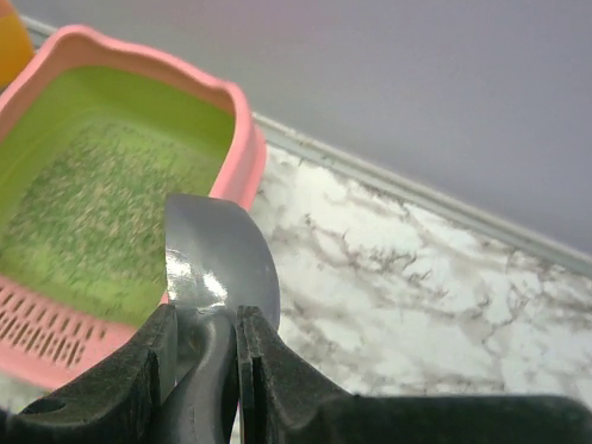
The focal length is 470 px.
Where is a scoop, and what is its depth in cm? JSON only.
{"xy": [220, 268], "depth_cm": 15.7}
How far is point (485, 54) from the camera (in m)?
0.44
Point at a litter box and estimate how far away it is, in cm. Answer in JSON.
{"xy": [35, 270], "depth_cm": 53.5}
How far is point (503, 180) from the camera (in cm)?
57.7
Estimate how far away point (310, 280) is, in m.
0.57
